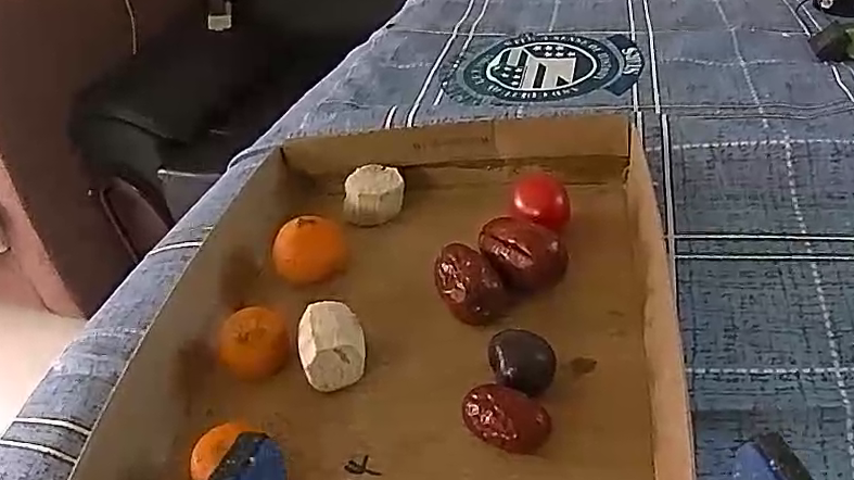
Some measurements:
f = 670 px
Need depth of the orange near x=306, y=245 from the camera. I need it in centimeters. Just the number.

30.8

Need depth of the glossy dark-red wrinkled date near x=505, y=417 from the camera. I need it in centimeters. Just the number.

22.9

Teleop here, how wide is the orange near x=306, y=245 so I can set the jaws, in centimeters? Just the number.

3.7

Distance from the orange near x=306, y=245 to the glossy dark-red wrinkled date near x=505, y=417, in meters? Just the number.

0.138

